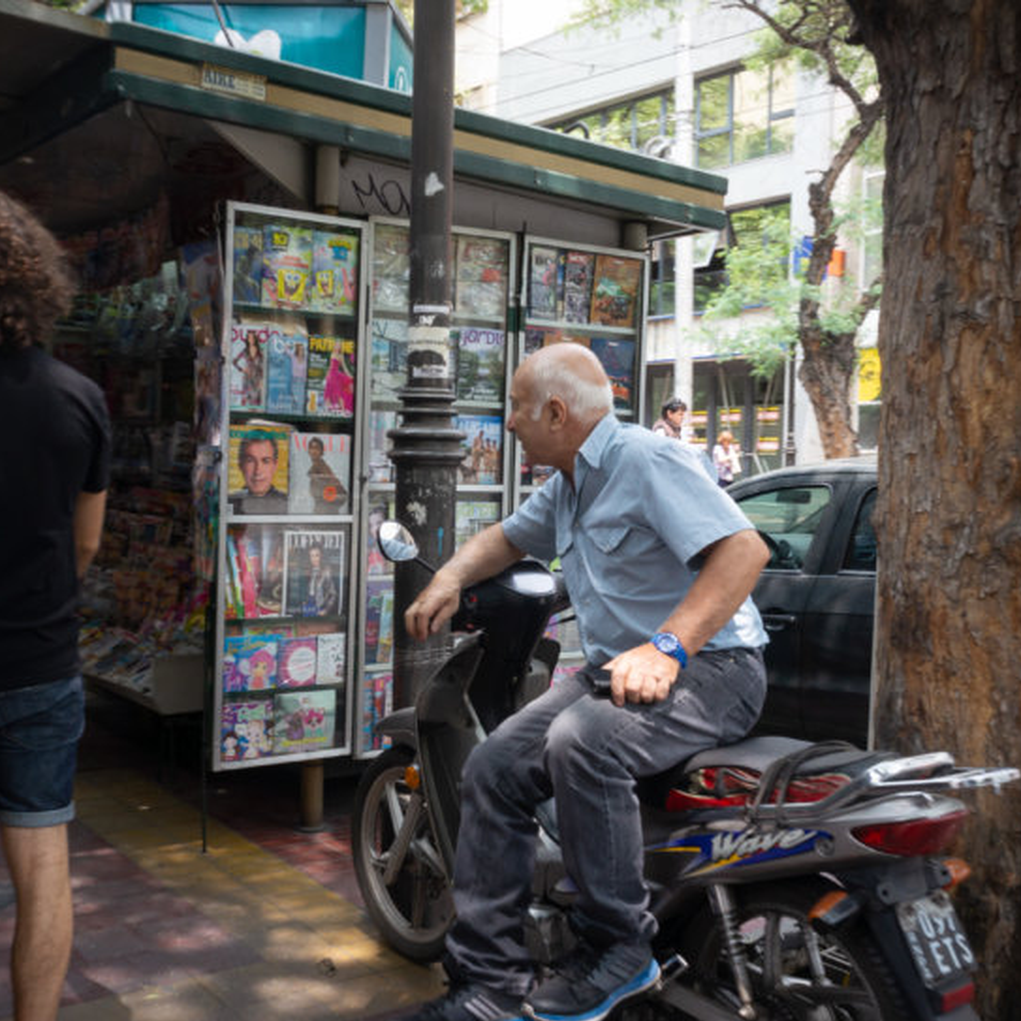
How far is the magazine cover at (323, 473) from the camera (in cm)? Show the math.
Opposite edges: (319, 433), (319, 515)
True size ≈ 36.2 cm
Apparent size = 515 - 433 = 82 px
Focal length ≈ 1270 px
Depth = focal length * true size / apparent size = 1270 * 36.2 / 82 = 560.7 cm
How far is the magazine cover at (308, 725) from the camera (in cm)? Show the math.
Opposite edges: (304, 690), (304, 752)
True size ≈ 27.4 cm
Apparent size = 752 - 690 = 62 px
Depth = focal length * true size / apparent size = 1270 * 27.4 / 62 = 561.3 cm
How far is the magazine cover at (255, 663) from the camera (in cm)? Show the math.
Opposite edges: (251, 634), (251, 691)
True size ≈ 24.6 cm
Apparent size = 691 - 634 = 57 px
Depth = focal length * true size / apparent size = 1270 * 24.6 / 57 = 548.1 cm
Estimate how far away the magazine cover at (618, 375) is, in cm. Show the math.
Opposite edges: (625, 337), (626, 418)
True size ≈ 43.1 cm
Apparent size = sqrt((626 - 625)^2 + (418 - 337)^2) = 81 px
Depth = focal length * true size / apparent size = 1270 * 43.1 / 81 = 675.8 cm
